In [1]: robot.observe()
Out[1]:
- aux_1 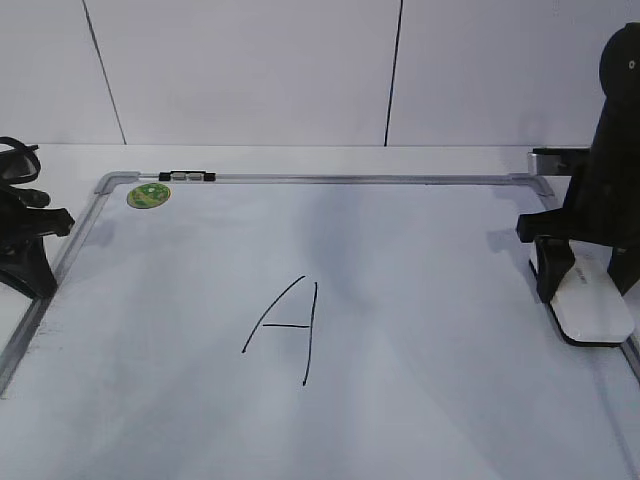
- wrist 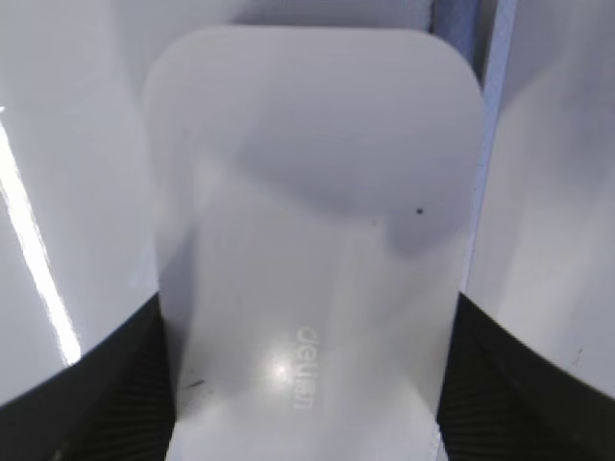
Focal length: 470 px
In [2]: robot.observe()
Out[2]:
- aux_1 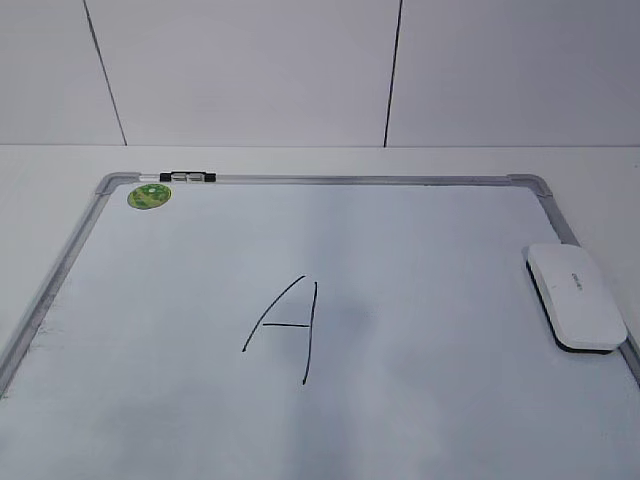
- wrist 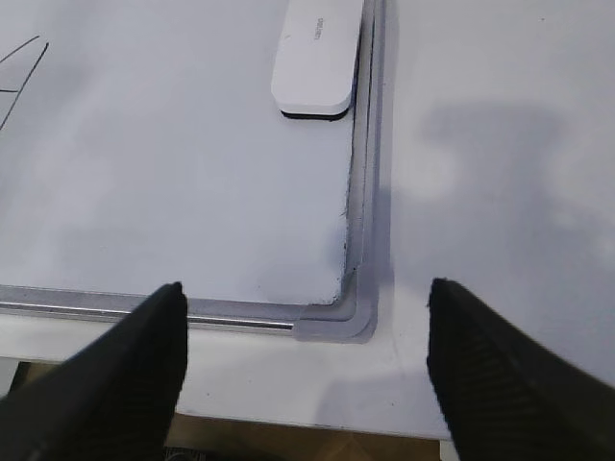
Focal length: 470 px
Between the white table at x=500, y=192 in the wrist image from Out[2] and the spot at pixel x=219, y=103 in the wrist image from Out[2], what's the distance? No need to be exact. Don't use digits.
nine inches
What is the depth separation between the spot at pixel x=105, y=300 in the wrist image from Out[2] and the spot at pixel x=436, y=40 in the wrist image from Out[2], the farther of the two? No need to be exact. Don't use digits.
four inches
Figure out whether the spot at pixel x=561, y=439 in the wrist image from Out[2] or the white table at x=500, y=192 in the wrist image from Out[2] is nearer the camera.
the spot at pixel x=561, y=439 in the wrist image from Out[2]
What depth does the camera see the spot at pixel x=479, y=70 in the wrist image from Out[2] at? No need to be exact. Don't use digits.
fifteen inches
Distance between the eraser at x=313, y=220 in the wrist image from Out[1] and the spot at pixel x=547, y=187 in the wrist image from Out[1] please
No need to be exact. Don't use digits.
four inches
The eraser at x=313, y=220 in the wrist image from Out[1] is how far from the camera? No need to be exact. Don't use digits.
three inches
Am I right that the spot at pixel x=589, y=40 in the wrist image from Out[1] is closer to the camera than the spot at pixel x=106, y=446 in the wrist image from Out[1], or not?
no
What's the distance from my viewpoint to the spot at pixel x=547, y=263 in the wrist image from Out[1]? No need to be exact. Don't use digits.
six inches
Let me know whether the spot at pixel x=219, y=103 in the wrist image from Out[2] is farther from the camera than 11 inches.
yes
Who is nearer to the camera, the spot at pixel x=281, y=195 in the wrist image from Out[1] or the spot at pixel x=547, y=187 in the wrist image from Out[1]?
the spot at pixel x=281, y=195 in the wrist image from Out[1]
